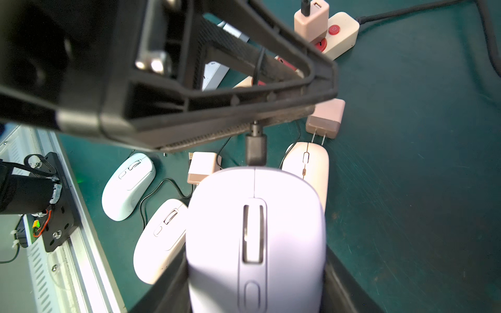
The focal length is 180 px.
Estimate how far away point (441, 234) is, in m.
0.185
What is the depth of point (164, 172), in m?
0.304
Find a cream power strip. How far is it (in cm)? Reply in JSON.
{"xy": [345, 24], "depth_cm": 25.6}
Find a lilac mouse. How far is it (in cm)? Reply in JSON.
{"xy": [255, 239], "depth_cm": 6.7}
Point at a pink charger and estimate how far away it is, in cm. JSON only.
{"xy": [312, 13], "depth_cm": 22.2}
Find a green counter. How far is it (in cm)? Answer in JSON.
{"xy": [406, 162], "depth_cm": 21.3}
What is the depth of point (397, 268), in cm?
18.6
